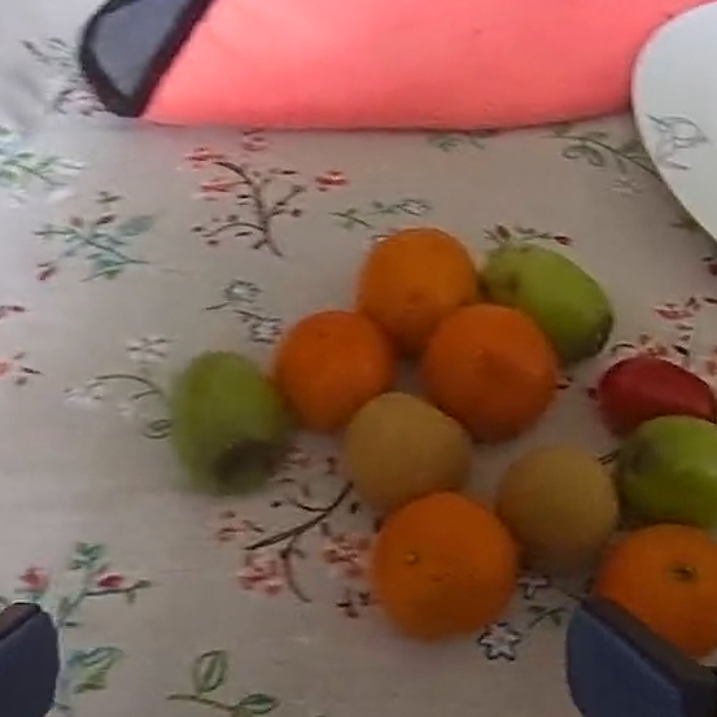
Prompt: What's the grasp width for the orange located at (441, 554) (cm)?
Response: Roughly 3.1 centimeters.

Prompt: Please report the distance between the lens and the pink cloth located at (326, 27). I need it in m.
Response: Around 0.319 meters.

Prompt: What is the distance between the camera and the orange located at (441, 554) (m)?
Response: The camera is 0.199 meters from the orange located at (441, 554).

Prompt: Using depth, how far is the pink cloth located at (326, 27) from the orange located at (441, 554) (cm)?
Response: Around 20.0 centimeters.

